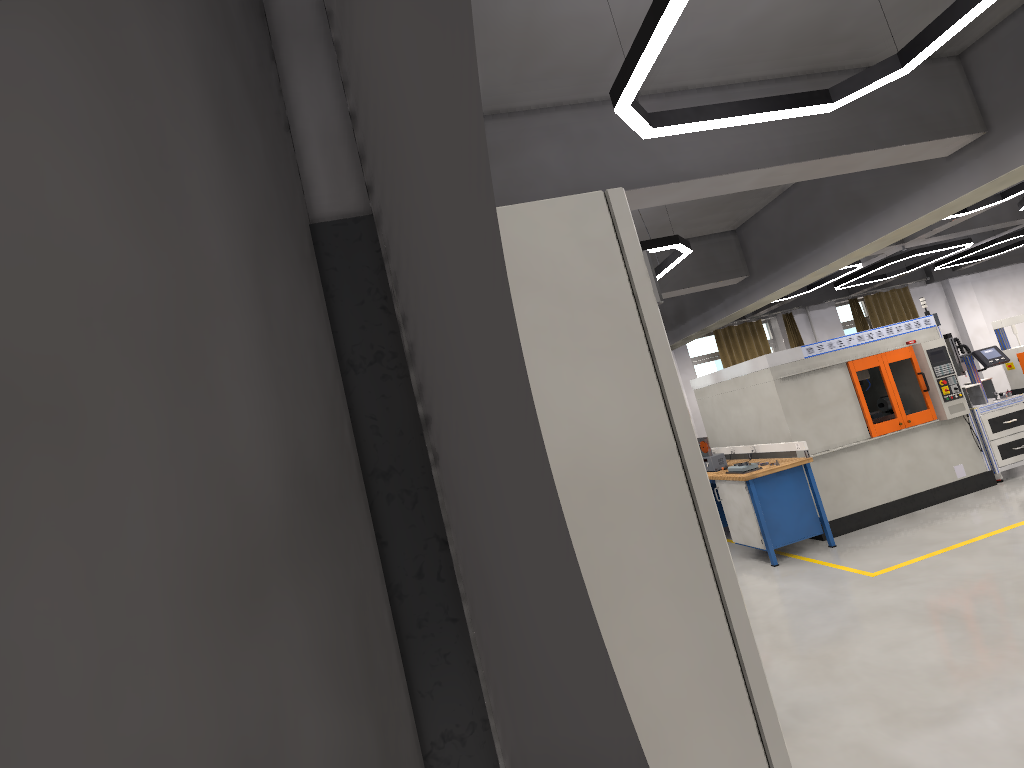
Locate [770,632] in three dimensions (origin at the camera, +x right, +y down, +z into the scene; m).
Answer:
(1.652, 1.588, 3.342)

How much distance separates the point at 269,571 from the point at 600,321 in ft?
1.03

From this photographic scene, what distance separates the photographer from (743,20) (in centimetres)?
233.2

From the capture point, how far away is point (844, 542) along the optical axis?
15.345 ft

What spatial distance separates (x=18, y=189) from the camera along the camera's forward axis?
0.701ft

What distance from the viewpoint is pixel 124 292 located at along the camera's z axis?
280mm

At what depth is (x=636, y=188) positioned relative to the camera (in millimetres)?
2598

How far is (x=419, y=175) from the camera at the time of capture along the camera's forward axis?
0.137 feet

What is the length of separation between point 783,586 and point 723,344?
479.5cm

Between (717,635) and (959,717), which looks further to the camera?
(959,717)

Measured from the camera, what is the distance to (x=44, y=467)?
193mm

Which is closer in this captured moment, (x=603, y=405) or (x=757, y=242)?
(x=603, y=405)

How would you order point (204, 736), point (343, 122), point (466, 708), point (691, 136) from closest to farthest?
point (204, 736) < point (466, 708) < point (343, 122) < point (691, 136)

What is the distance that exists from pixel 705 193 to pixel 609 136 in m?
0.65

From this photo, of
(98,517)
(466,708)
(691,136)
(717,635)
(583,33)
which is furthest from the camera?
(691,136)

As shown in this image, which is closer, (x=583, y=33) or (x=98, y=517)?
(x=98, y=517)

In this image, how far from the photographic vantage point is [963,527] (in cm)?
431.3

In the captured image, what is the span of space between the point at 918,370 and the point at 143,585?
661.1 cm

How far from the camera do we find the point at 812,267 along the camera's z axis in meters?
4.46

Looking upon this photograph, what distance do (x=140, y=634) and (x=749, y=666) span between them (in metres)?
0.34

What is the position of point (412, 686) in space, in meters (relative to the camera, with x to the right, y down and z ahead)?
(-0.197, 0.599, 1.035)

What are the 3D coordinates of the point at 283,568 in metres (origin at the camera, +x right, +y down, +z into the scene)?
(-0.192, 0.155, 0.440)

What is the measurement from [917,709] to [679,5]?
2907 mm
